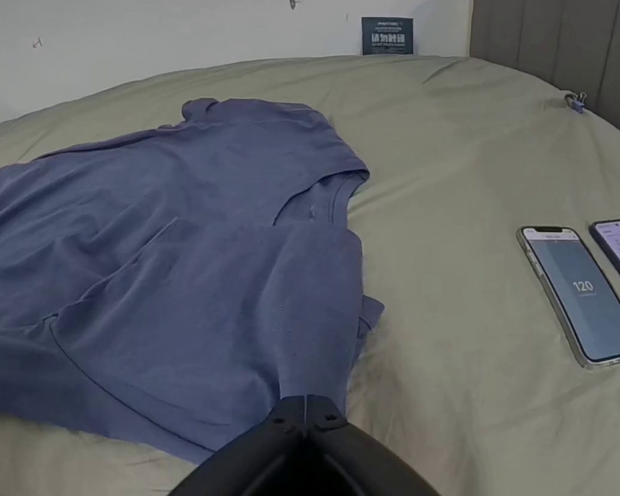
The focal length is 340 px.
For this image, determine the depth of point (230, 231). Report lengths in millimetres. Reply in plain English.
Around 285 mm.
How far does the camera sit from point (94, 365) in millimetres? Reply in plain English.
188 mm, roughly.
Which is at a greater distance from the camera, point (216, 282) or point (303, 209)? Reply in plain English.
Looks like point (303, 209).
